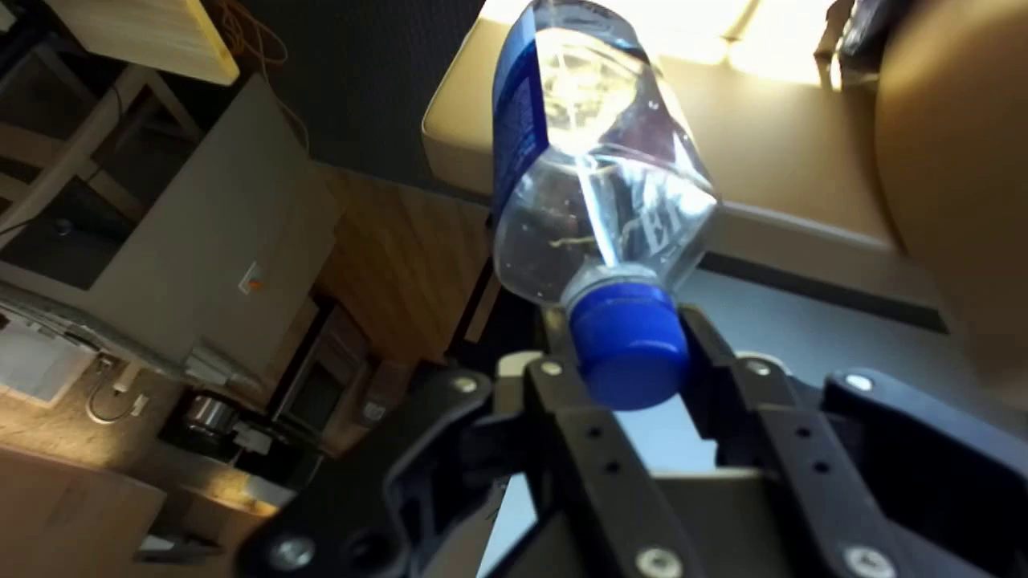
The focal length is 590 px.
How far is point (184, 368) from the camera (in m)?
2.016
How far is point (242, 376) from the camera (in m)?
2.343
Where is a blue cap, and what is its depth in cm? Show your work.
Pixel: (626, 326)
Edge pixels: (615, 284), (646, 406)
Size in the image = sqrt((646 - 615)^2 + (406 - 284)^2) = 126 px
True size: about 3.3 cm
Distance from the camera = focal length * true size / size in the image = 590 * 3.3 / 126 = 15.5 cm
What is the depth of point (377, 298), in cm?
357.7
